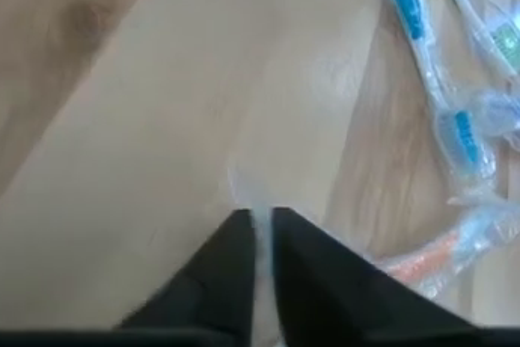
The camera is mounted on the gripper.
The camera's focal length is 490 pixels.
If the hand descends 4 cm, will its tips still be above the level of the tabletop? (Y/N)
N
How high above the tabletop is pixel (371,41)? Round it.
Approximately 0 cm
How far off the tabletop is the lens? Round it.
Approximately 10 cm
